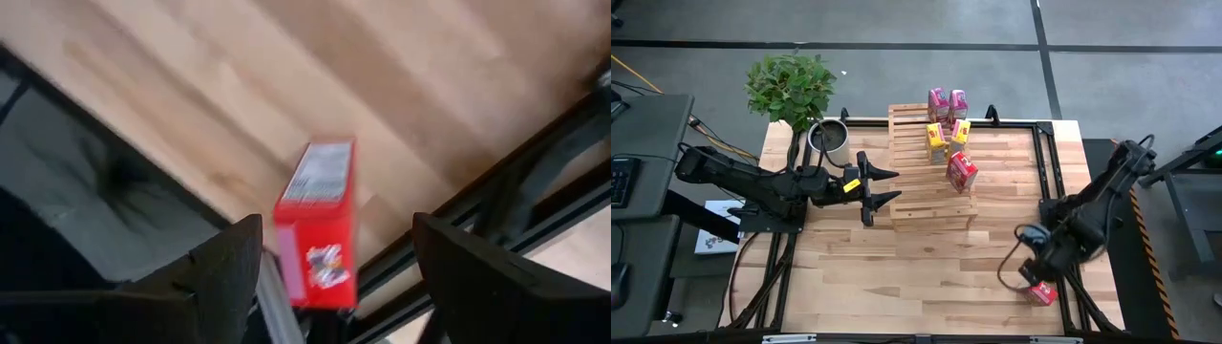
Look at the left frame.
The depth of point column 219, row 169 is 0.313 meters.
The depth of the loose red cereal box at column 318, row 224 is 0.172 meters.
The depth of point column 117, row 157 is 0.335 meters.
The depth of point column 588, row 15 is 0.210 meters.
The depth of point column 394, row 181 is 0.287 meters.
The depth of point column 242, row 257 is 0.083 meters.
